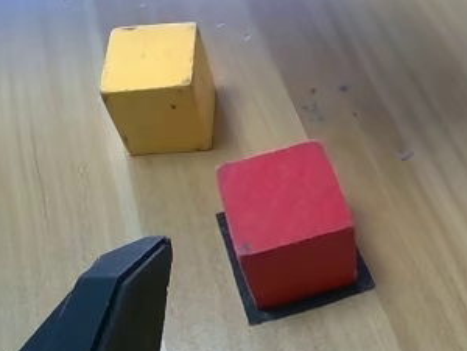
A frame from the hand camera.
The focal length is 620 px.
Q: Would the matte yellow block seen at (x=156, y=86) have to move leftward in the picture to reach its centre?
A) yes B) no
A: B
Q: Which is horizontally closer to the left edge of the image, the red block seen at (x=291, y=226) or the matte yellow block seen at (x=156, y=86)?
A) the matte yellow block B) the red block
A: A
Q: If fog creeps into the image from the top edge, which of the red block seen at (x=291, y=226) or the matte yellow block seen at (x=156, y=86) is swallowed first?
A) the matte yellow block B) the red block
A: A
